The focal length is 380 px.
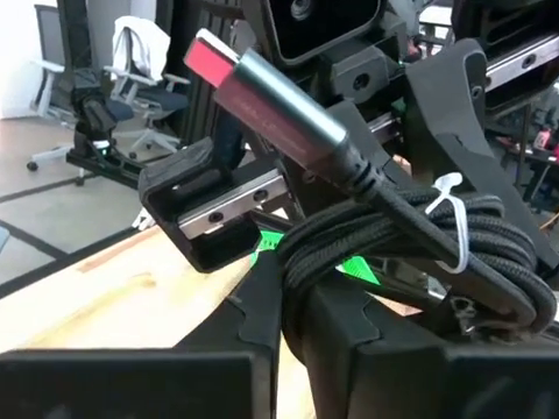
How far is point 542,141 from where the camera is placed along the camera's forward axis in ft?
12.221

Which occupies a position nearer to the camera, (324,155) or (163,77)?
(324,155)

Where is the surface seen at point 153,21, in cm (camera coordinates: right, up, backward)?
(-118.9, 176.5, -346.3)

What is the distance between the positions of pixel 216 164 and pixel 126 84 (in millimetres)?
3601

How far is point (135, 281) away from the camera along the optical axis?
0.433 metres

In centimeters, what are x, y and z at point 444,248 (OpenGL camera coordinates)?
(3.8, -0.9, -8.9)

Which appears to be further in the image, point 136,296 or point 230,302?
point 136,296

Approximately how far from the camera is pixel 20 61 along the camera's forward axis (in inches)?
127.84

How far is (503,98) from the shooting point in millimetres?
179

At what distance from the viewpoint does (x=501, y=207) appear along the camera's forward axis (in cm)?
10.2

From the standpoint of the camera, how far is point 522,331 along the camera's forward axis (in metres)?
0.104

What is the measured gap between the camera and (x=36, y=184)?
7.958 feet

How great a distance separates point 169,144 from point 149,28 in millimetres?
1000

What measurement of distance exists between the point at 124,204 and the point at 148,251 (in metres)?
2.161

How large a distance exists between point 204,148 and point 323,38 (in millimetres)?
63

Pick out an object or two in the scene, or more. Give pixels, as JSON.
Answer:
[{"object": "white tie", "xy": [462, 236]}]

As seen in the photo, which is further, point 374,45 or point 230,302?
point 374,45

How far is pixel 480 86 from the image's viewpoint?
14.1cm
